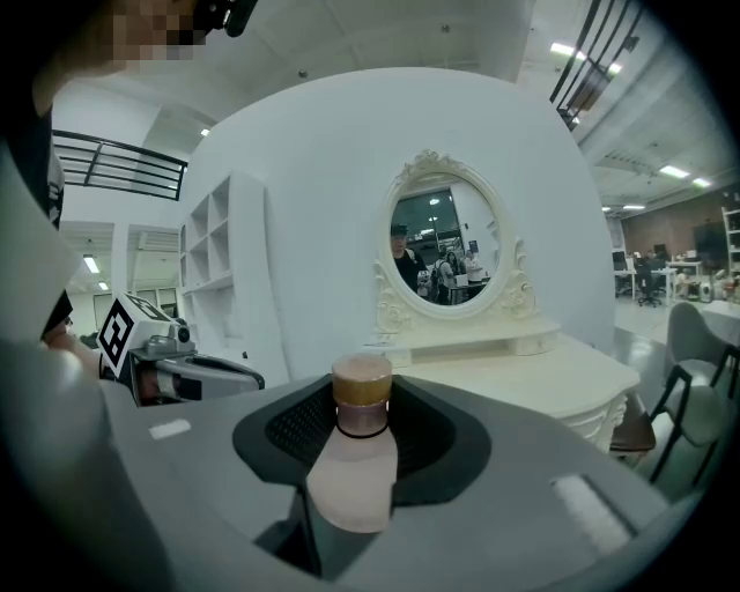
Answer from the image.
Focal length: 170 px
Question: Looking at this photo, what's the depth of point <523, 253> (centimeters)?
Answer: 53.4 cm.

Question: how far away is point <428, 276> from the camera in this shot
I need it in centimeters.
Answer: 70.6 cm.

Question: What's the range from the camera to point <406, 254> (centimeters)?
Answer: 72.7 cm.

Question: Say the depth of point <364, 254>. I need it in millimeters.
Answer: 785 mm.

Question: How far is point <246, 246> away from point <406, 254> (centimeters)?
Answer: 85.5 cm.

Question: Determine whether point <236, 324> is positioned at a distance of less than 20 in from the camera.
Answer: No.

